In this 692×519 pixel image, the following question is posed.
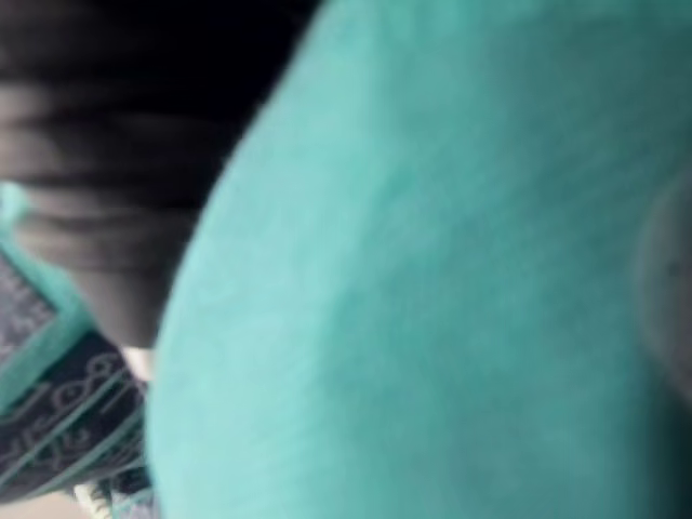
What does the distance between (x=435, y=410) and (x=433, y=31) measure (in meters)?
0.08

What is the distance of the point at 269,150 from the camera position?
0.07 metres

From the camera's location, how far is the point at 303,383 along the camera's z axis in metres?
0.06

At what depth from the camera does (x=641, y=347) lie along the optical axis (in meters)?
0.05

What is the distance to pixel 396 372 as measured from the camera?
0.06 meters

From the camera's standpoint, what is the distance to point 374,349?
0.06 m

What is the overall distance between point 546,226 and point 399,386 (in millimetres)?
38

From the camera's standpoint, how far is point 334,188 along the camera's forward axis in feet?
0.22

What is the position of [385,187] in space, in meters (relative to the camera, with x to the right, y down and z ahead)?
(0.010, -0.017, 0.065)

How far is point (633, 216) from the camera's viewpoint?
50mm

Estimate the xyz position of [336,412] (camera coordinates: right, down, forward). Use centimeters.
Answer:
(0.0, 2.7, 6.3)

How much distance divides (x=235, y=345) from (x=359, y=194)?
1.68 inches

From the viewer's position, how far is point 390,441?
0.06m

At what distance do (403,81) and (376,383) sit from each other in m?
0.07

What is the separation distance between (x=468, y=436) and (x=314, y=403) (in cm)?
2.8

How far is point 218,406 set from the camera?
0.07m

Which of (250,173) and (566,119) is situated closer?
(566,119)

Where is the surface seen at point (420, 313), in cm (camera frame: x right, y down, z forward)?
(1.6, 0.8, 6.3)
